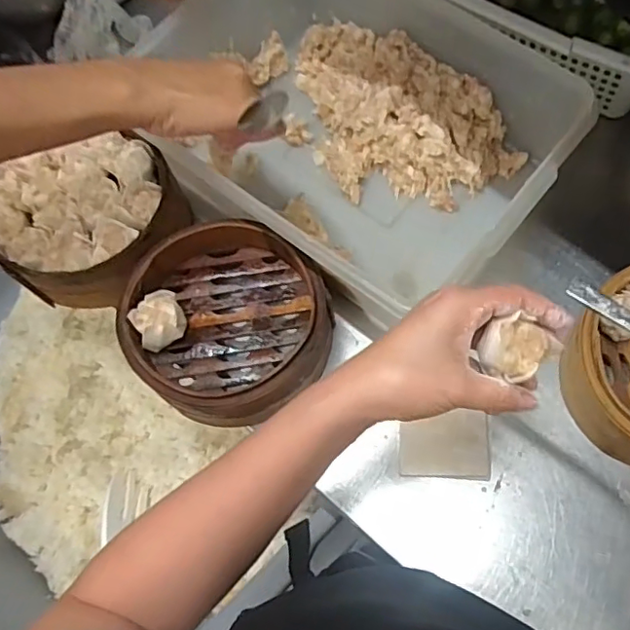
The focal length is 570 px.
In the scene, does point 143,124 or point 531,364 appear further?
point 143,124

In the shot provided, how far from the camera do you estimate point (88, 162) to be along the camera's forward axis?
0.54 meters

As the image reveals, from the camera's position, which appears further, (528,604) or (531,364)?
(528,604)

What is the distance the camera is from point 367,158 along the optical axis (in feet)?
1.87

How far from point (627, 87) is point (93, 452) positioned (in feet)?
2.34

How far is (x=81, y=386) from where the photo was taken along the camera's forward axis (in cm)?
75.9

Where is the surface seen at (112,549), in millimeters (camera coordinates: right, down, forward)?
(-114, 135, 329)

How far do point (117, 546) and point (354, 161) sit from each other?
399 mm

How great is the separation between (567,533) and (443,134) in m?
0.38

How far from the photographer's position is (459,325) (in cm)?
29.9

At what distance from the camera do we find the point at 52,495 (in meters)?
0.69

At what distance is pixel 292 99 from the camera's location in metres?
0.62

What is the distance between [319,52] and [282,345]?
333mm

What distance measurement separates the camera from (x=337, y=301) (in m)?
0.52

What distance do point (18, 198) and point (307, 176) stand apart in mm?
254

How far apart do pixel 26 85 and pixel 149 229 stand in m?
0.14

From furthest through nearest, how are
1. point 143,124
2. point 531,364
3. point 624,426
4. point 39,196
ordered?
1. point 39,196
2. point 143,124
3. point 624,426
4. point 531,364

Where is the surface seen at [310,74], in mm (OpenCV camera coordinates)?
(0, -251, 632)

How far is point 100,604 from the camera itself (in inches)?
12.37

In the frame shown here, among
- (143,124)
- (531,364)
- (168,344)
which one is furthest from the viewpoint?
(168,344)

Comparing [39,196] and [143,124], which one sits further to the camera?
[39,196]

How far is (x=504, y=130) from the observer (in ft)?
1.82

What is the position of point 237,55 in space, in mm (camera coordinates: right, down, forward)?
(-73, -259, 619)
